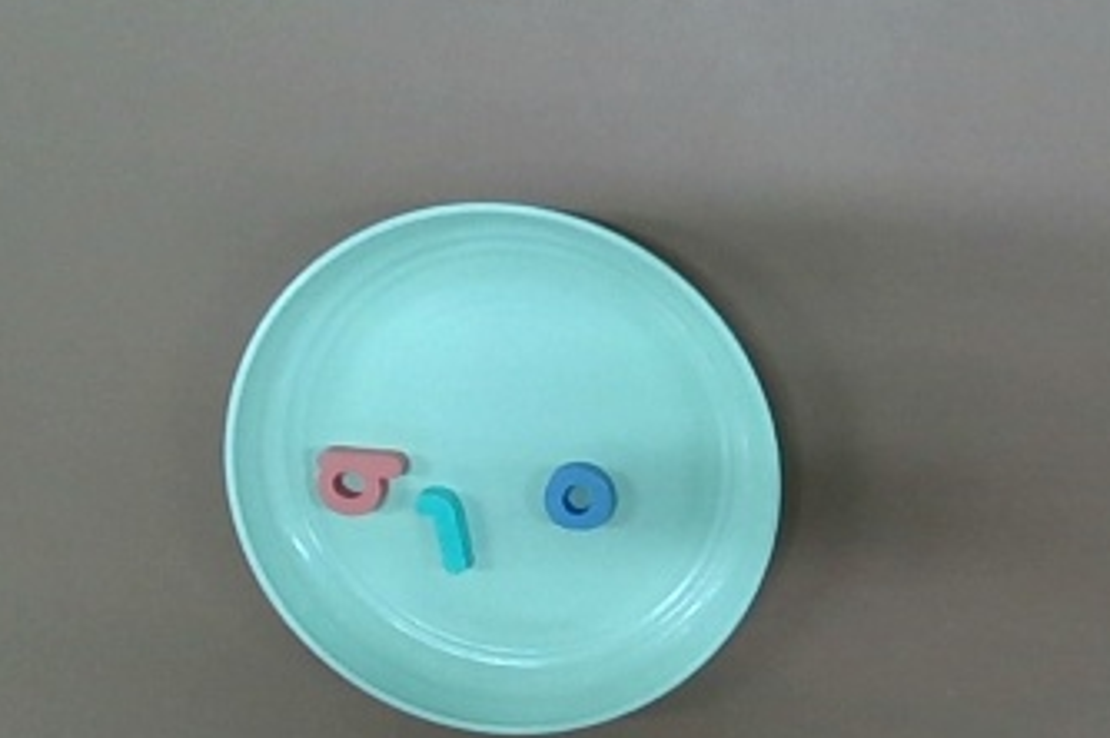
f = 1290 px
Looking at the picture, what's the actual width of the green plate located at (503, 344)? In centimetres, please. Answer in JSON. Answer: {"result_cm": 19.8}
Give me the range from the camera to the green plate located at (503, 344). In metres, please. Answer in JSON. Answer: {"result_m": 0.467}
